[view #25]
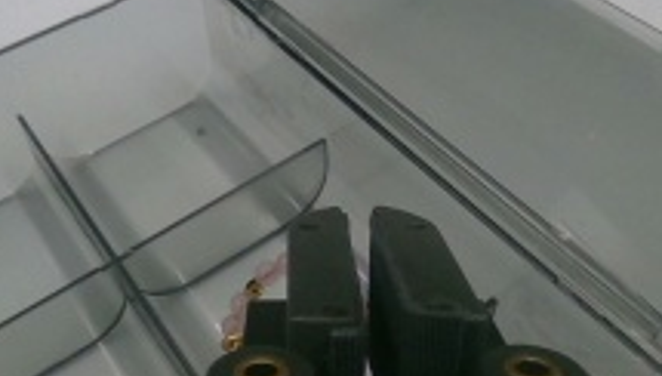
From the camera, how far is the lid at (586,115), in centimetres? 21.3 centimetres.
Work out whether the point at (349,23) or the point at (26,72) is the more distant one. The point at (349,23).
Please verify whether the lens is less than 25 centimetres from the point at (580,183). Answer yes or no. Yes.
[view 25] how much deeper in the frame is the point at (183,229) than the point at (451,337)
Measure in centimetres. 8.2 centimetres.
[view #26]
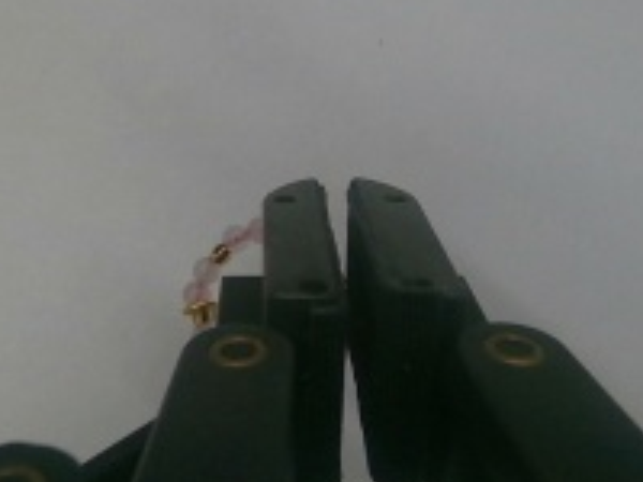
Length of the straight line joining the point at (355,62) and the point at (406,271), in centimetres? 10.2 centimetres.
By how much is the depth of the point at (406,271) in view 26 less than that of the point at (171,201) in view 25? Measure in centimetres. 11.2 centimetres.
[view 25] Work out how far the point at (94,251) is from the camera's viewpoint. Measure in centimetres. 17.9 centimetres.
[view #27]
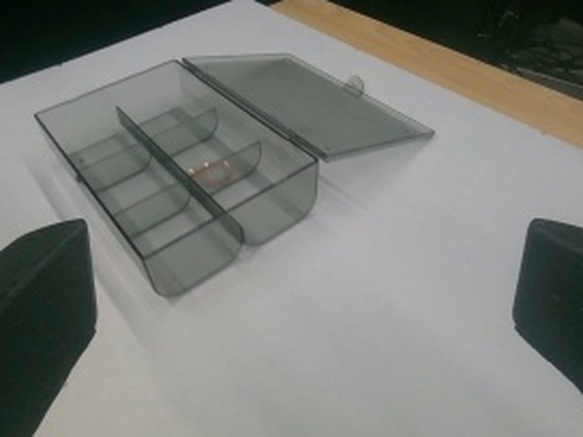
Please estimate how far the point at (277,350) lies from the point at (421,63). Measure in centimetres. 37.5 centimetres.
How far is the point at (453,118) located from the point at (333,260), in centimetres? 18.6 centimetres.
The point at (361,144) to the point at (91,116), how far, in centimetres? 21.9 centimetres.
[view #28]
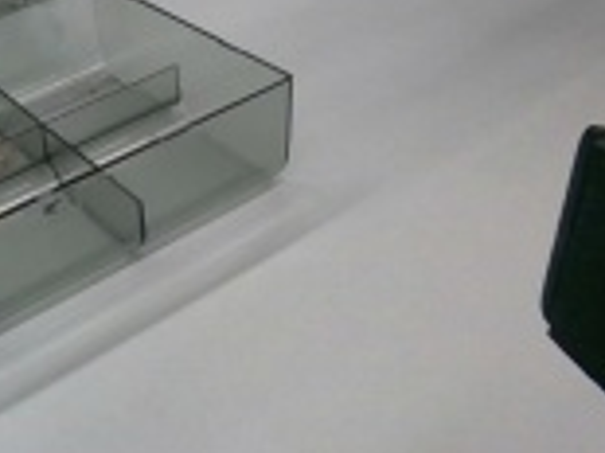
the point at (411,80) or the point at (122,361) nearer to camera The point at (122,361).
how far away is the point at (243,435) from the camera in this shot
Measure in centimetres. 22.7 centimetres.
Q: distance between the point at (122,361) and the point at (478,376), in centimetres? 9.7 centimetres.
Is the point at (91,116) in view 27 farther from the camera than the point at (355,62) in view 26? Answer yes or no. Yes.
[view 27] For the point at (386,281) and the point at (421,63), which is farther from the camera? The point at (421,63).
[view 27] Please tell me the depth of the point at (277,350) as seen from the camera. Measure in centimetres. 25.2 centimetres.
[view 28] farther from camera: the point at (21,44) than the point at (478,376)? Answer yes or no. Yes.
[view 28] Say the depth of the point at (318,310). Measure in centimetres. 26.3 centimetres.
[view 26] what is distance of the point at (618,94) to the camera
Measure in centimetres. 17.7 centimetres.
